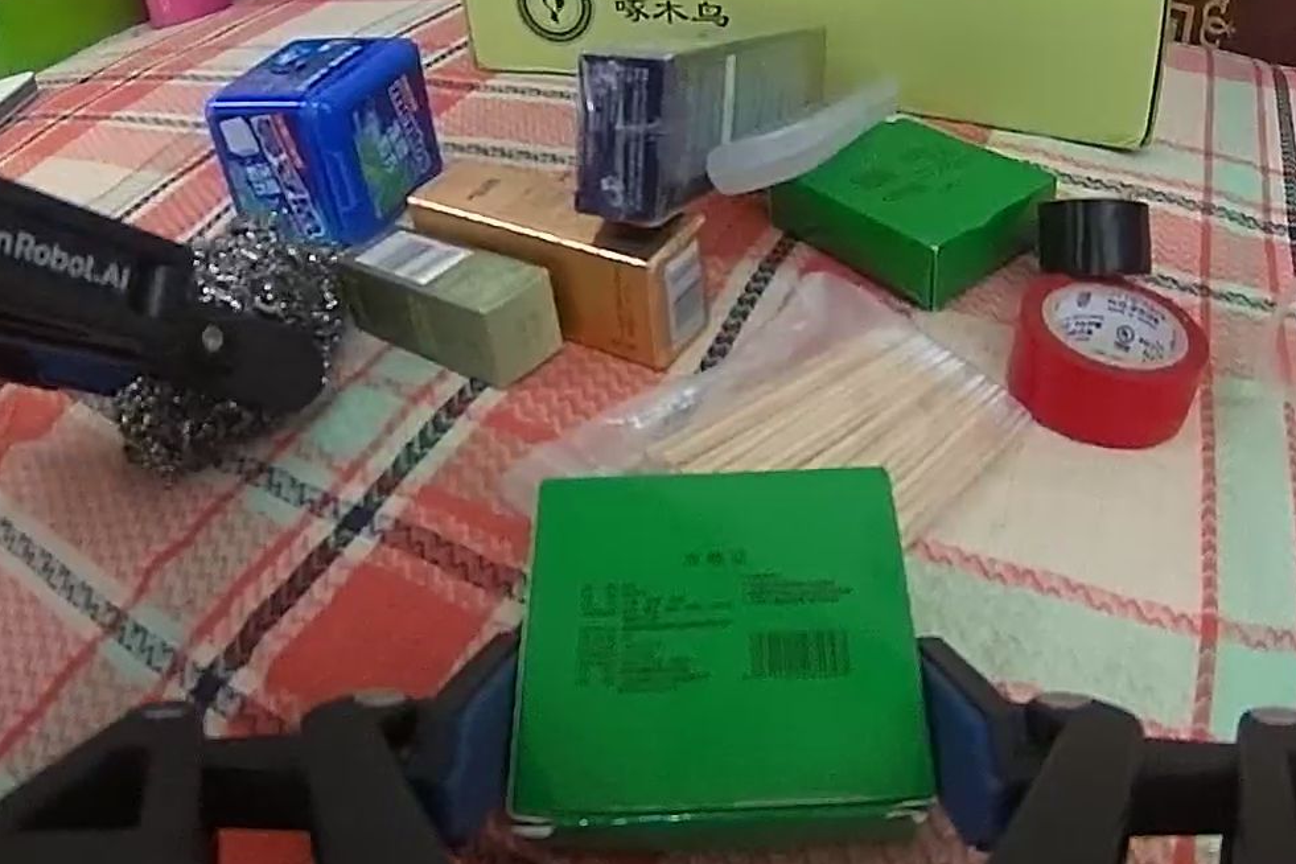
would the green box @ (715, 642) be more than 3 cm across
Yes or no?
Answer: Yes.
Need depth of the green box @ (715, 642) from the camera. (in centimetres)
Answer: 12.7
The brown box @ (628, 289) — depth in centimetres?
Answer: 22.8
